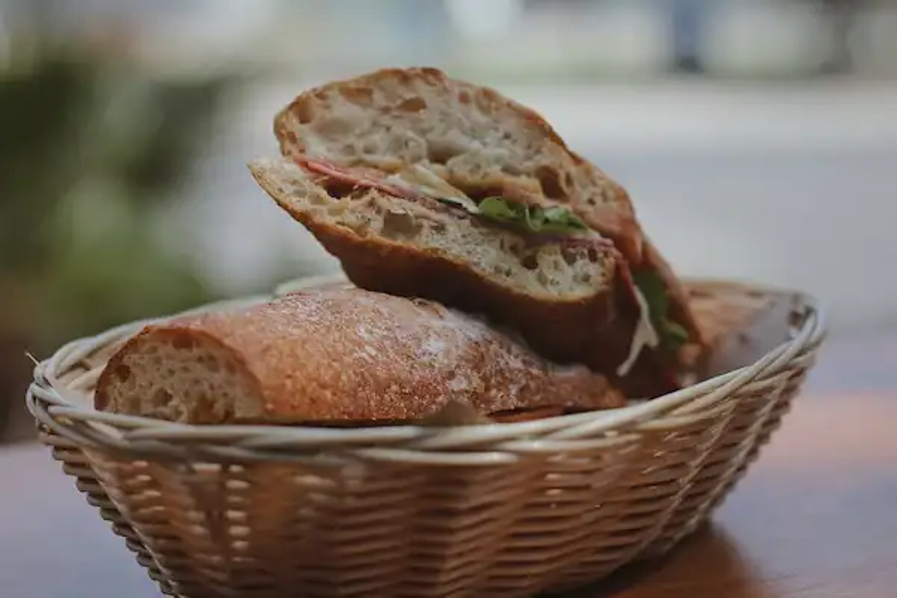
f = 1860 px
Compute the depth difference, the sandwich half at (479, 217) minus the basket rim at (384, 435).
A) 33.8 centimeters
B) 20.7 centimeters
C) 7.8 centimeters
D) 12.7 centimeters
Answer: D) 12.7 centimeters
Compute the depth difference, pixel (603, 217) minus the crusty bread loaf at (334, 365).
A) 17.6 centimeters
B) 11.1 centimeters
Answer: B) 11.1 centimeters
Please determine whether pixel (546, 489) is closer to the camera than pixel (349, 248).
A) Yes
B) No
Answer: A) Yes
